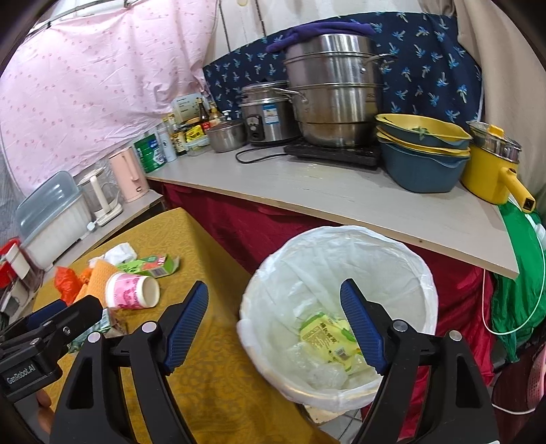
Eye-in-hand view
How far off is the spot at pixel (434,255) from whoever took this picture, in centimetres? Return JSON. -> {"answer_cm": 27.1}
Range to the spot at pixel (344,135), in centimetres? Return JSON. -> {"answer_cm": 49.0}
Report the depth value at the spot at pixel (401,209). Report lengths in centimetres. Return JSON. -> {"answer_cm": 33.9}
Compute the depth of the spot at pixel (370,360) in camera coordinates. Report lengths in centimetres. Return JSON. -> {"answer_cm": 6.7}
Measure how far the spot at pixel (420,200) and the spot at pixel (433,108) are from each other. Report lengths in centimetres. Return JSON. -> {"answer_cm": 42.9}
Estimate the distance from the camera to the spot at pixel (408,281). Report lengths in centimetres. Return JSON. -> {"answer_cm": 25.8}
